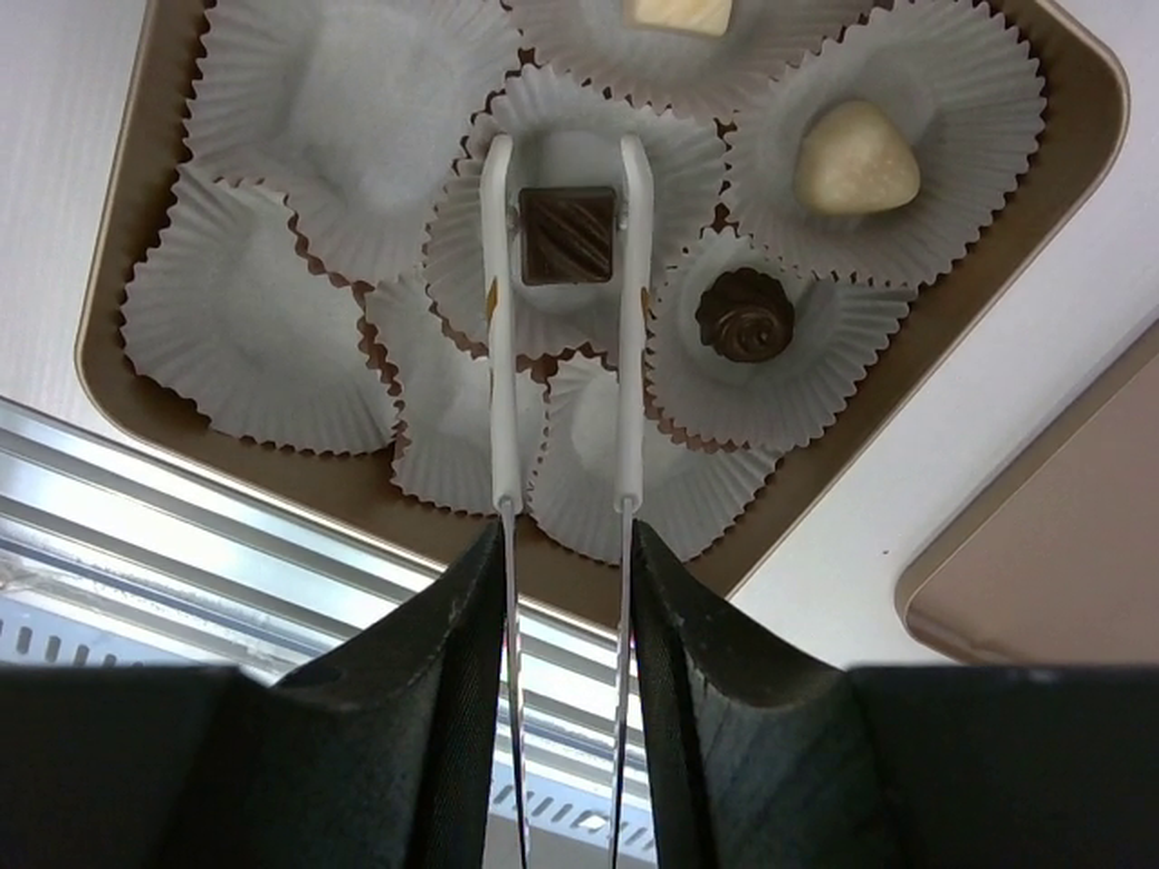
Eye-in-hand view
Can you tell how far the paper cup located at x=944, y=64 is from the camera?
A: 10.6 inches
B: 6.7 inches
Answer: B: 6.7 inches
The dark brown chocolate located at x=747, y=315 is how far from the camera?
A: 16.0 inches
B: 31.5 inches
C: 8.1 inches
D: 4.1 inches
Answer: C: 8.1 inches
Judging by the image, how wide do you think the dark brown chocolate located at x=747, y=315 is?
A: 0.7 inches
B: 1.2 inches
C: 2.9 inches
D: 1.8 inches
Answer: B: 1.2 inches
